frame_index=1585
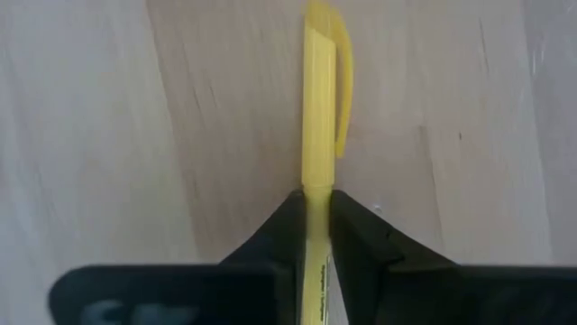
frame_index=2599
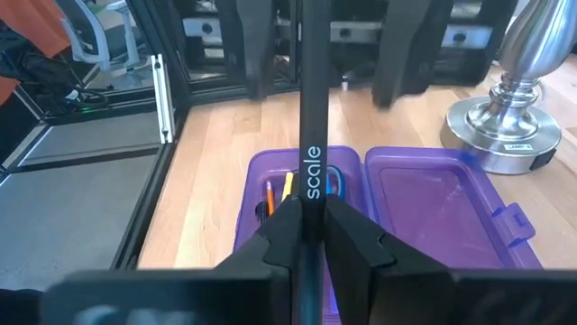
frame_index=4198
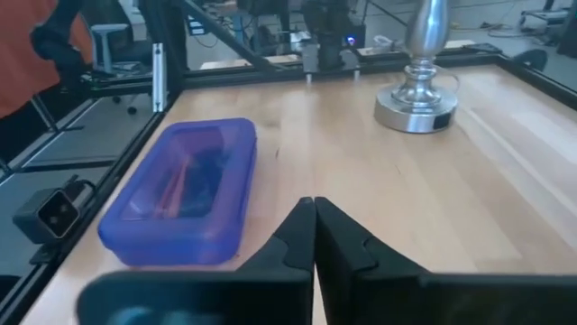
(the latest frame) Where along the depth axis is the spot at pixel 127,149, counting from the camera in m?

Around 0.482 m.

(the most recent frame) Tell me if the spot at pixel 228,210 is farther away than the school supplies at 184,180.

No.

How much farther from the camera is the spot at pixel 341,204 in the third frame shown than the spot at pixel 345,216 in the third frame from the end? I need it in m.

0.258 m.

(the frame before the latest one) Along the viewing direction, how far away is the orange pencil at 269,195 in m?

Around 0.368 m.

